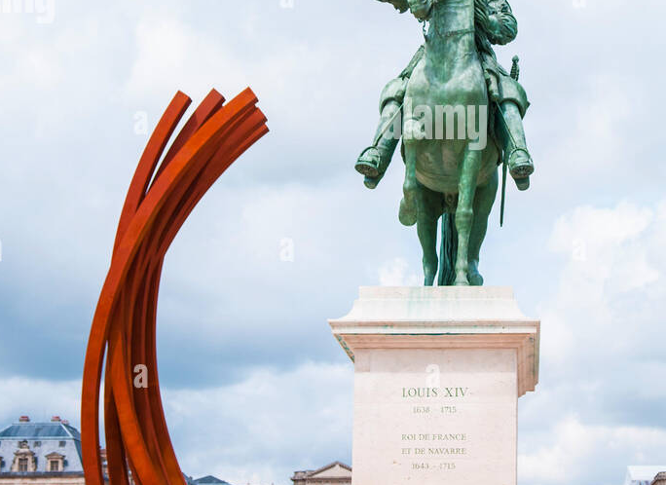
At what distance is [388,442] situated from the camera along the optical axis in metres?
14.4

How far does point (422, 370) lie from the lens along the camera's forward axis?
14480mm

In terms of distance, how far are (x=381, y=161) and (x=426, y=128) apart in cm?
69

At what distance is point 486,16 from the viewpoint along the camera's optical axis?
1584 centimetres

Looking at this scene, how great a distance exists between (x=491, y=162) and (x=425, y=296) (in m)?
2.16

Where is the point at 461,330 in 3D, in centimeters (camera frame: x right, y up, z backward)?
(138, -95, -1430)

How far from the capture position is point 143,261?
15305 mm

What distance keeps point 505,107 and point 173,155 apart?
3.96 metres

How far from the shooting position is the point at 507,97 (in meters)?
15.5

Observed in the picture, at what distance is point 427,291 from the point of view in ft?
48.1

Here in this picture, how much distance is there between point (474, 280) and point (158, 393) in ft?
12.7

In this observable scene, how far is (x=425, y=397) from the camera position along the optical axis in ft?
47.3

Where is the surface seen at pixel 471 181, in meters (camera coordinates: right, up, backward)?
(1.62, 0.71, -15.47)

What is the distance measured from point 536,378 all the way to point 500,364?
1.70m

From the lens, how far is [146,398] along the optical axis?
50.0 ft

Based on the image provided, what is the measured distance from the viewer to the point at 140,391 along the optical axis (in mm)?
15228

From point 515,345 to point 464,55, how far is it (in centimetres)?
347

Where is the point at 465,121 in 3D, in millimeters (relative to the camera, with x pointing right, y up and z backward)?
(1544, 1410, -15342)
